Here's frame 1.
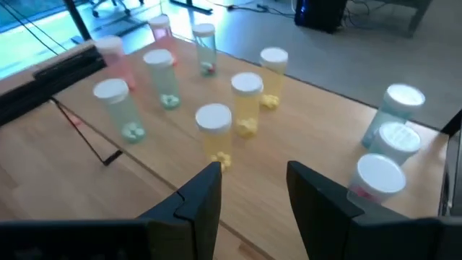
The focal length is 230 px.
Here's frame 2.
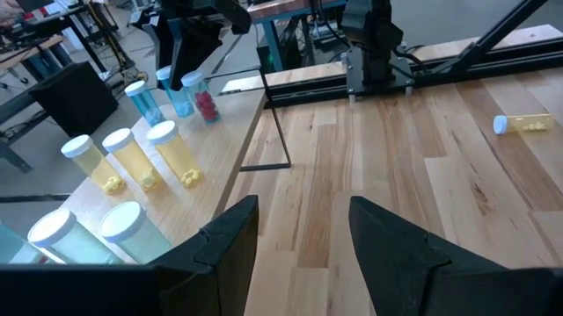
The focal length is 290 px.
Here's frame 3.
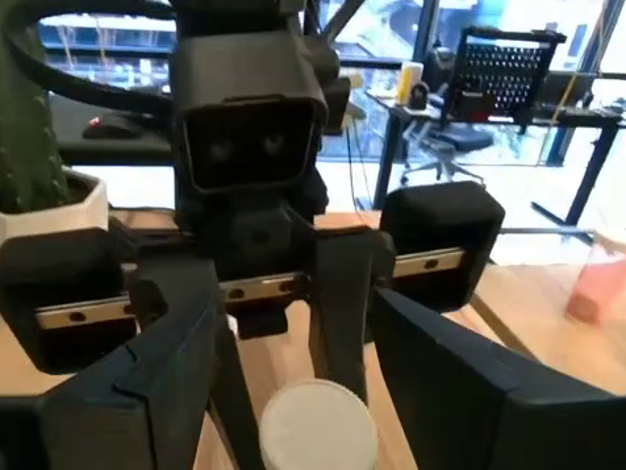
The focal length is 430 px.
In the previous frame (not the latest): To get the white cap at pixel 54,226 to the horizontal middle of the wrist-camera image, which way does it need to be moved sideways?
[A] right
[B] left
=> [A]
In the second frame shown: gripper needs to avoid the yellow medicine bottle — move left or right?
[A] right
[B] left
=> [A]
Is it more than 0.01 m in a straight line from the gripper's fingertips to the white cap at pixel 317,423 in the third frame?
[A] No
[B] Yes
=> [B]
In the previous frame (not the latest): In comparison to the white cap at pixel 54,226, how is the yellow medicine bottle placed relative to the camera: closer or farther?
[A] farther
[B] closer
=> [A]
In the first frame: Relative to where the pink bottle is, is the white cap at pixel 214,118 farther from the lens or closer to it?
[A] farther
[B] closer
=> [B]
